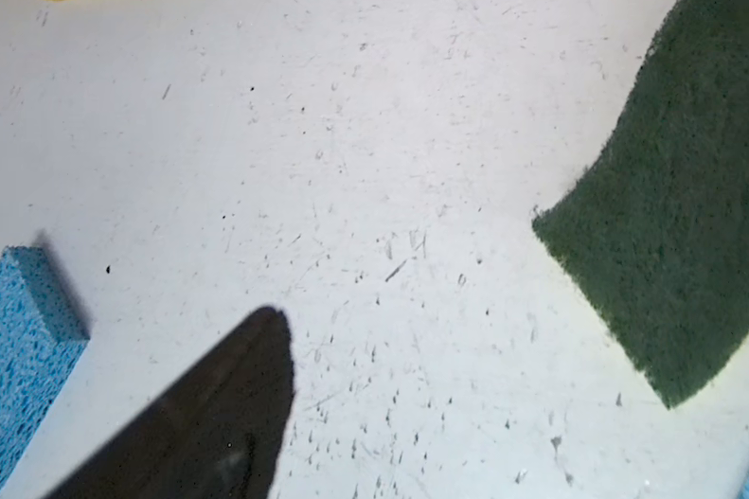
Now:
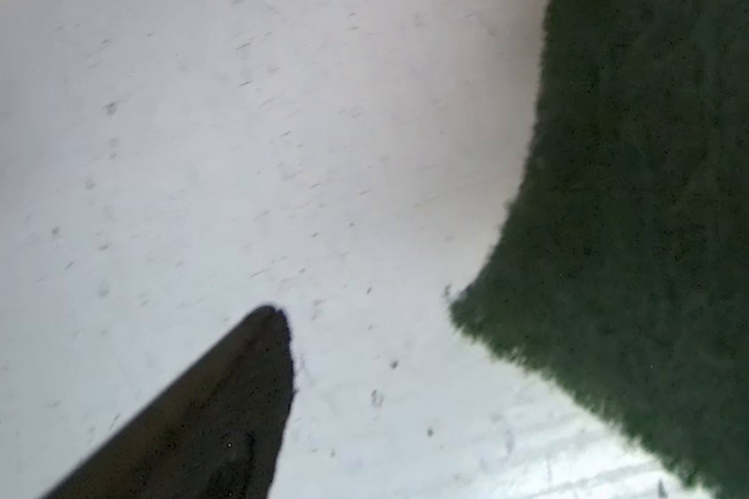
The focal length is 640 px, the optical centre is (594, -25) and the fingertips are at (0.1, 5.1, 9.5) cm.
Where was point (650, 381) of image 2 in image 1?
[633, 301]
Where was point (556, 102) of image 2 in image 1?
[629, 120]
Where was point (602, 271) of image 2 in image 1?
[626, 226]
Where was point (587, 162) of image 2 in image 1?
[636, 160]
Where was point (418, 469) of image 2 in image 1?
[471, 333]
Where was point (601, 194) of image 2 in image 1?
[638, 181]
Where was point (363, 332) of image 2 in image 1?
[467, 234]
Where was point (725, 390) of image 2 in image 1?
[675, 319]
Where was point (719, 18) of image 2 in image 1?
[733, 103]
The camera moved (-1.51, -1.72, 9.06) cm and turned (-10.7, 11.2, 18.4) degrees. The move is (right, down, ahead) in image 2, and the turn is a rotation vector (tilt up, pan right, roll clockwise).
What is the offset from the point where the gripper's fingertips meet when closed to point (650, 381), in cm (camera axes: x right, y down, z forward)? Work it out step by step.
Match in image 1: (633, 301)
Lens distortion: small
Corrected for the turn = (633, 301) rotated by (10.7, -11.2, -18.4) degrees = (586, 155)
Parallax in y = 155 − 381 = -226 px
Pixels from centre = 155 − (-25) = 180 px
Depth = (focal length × move down − pixels from centre × move ahead) / parallax = (640 × (-1.72) − 180 × 9.06) / (-226) = (-1100.8 − 1630.8) / (-226) = -2731.6 / (-226) = 12.1 cm
Right of the camera ≈ 1.0 cm
Down from the camera ≈ 7.2 cm
Offset = (right, down, depth) − fingertips = (1.0, 7.2, 12.1) − (0.1, 5.1, 9.5) = (0.9, 2.1, 2.6) cm
Between the fingers? no
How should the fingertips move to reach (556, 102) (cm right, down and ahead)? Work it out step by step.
Match in image 1: (629, 120)
Lens distortion: small
Corrected for the turn = (629, 120) rotated by (10.7, -11.2, -18.4) degrees = (530, 2)
Parallax in y = 2 − 102 = -100 px
Pixels from centre = 2 − (-25) = 27 px
Depth = (focal length × move down − pixels from centre × move ahead) / parallax = (640 × (-1.72) − 27 × 9.06) / (-100) = (-1100.8 − 244.62) / (-100) = -1345.42 / (-100) = 13.5 cm
Right of the camera ≈ -0.8 cm
Down from the camera ≈ 2.5 cm
Offset = (right, down, depth) − fingertips = (-0.8, 2.5, 13.5) − (0.1, 5.1, 9.5) = (-0.9, -2.6, 4.0) cm
Between the fingers? no
